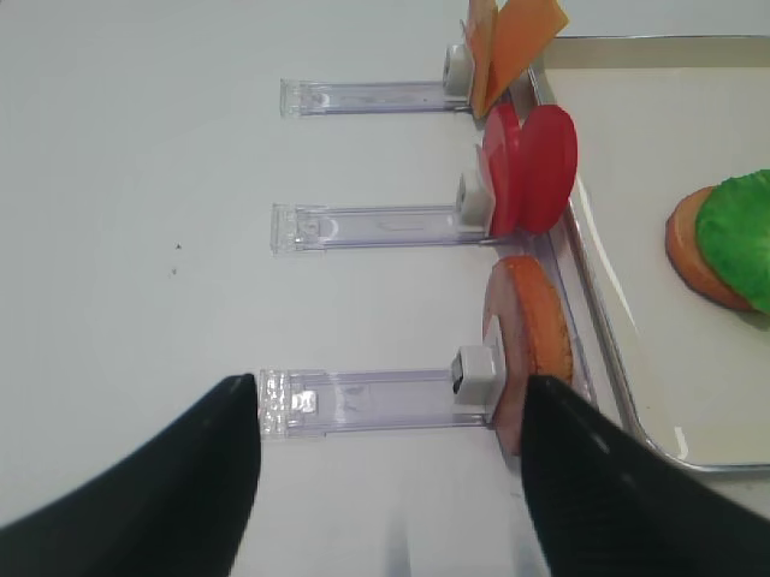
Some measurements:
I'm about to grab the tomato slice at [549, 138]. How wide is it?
Around 2.8 centimeters.
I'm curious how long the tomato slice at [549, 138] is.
Around 7.6 centimeters.
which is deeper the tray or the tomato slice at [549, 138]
The tray.
